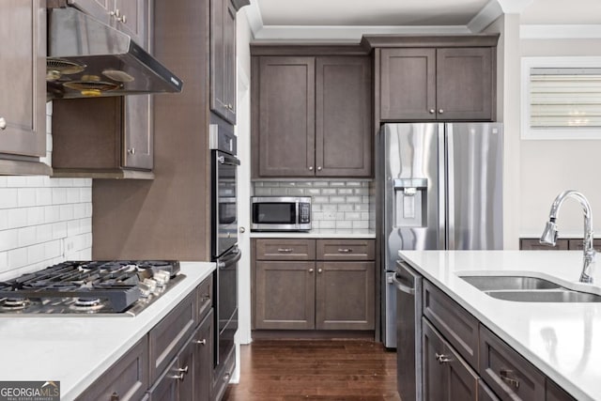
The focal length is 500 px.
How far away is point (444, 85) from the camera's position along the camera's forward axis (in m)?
4.19

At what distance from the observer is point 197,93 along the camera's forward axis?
2514 mm

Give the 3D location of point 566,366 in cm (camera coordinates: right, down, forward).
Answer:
(54, 34, 101)

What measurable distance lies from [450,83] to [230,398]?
2996 millimetres

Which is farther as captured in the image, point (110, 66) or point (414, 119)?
point (414, 119)

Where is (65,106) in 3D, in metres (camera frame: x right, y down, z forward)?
(-1.02, -0.41, 2.17)

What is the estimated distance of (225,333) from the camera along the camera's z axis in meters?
2.78

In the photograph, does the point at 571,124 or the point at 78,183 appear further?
the point at 571,124

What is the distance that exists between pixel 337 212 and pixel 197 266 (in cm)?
248

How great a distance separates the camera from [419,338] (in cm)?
242

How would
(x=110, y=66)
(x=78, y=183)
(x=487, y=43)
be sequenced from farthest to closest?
(x=487, y=43) → (x=78, y=183) → (x=110, y=66)

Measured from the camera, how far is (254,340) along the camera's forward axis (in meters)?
4.23

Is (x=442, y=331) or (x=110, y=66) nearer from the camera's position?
(x=110, y=66)

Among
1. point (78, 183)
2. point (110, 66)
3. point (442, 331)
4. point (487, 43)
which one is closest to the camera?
point (110, 66)

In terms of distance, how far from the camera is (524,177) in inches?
180

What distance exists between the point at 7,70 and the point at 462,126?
341 centimetres

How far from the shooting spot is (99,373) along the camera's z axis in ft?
3.49

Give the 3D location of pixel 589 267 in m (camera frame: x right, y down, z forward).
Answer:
(1.10, 0.25, 1.89)

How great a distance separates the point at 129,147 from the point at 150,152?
0.29 m

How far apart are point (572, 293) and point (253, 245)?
107 inches

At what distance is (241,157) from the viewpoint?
4.11 m

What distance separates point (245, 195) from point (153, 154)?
5.43 ft

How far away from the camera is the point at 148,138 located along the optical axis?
8.03 ft
